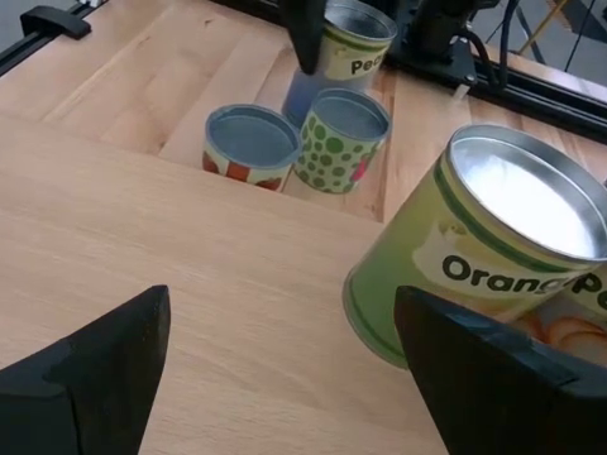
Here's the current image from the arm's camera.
Question: Select right or left: which side of the green-dotted can at [347, 125] is the peas-labelled small can at [597, 321] on in the image?
1: left
2: right
Answer: 2: right

Question: Given the peas-labelled small can at [597, 321], is the green-dotted can at [347, 125] down or up from it in the picture?
1: down
2: up
Answer: 2: up

Question: How does the peas-labelled small can at [597, 321] compare with the green-dotted can at [347, 125] in distance from the camera? Select closer or farther.
1: closer
2: farther
Answer: 1: closer

